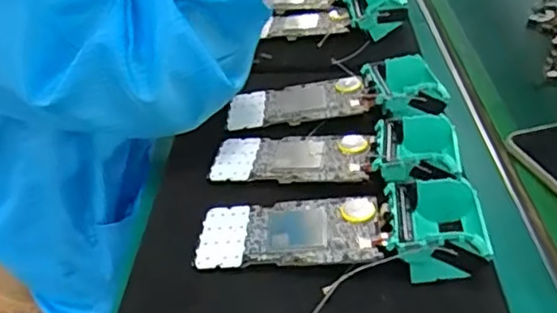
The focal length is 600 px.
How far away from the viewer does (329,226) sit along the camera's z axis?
43.8 cm

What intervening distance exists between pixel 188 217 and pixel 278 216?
71 millimetres

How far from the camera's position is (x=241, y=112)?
57.6 cm

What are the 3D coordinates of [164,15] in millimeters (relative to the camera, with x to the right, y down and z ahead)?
(-83, -103, 427)

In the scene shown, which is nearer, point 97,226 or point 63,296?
point 97,226

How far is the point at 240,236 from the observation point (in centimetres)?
44.3

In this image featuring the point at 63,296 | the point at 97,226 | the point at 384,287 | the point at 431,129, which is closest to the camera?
the point at 384,287

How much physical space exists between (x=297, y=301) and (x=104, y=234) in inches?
10.56

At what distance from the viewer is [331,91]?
0.591 metres

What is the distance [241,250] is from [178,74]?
0.137 meters

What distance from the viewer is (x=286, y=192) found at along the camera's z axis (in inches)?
18.81

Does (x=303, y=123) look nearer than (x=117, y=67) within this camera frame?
No

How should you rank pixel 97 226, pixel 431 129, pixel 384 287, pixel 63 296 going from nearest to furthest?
pixel 384 287 < pixel 431 129 < pixel 97 226 < pixel 63 296

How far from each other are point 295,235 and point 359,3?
0.393 metres

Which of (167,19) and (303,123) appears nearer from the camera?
(167,19)

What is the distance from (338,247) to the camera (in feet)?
1.376

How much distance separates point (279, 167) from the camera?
499 millimetres

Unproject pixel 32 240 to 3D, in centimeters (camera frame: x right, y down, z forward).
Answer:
(-27.5, 9.5, 65.1)

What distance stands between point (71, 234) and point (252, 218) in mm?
233

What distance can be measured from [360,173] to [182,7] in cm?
18.9

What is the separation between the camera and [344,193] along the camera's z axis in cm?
46.5

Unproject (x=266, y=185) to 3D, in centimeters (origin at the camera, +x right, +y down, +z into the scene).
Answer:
(-1.0, 2.4, 49.0)

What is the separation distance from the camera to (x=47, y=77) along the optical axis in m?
0.421
